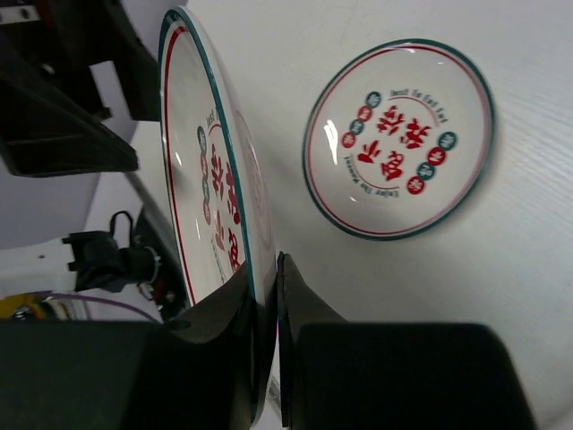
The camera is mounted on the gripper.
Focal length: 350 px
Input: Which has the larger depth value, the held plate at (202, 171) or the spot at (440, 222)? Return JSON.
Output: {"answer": "spot at (440, 222)"}
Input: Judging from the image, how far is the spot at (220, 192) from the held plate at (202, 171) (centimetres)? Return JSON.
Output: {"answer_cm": 3.8}
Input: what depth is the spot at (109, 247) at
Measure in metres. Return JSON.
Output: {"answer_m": 0.537}
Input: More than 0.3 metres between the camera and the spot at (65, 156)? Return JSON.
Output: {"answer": false}
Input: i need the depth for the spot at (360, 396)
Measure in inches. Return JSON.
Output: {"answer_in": 1.2}
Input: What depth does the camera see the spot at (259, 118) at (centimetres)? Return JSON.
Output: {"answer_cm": 49.0}
